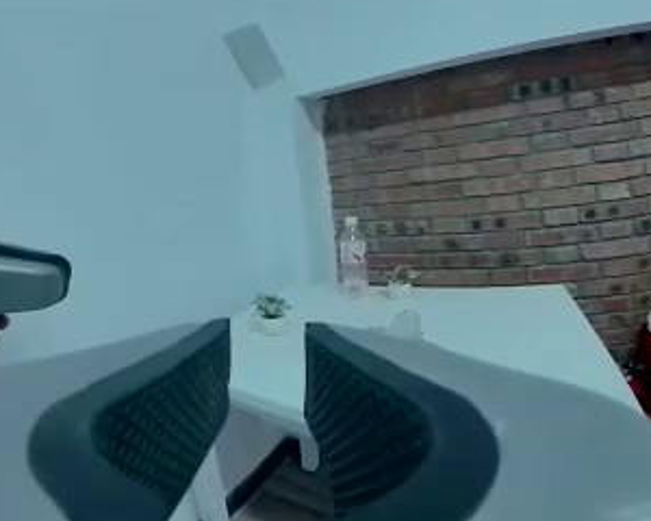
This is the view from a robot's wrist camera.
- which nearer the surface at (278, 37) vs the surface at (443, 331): the surface at (443, 331)
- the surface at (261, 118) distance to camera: 106 cm
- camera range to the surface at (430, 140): 105 cm
